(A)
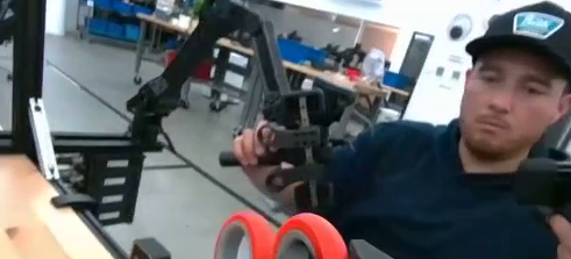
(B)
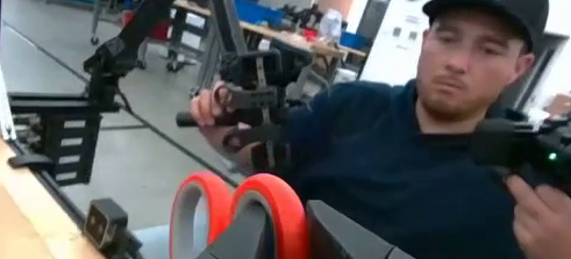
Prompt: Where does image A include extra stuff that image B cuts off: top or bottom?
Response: top

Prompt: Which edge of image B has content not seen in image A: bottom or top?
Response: bottom

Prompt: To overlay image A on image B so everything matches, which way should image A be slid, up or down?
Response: up

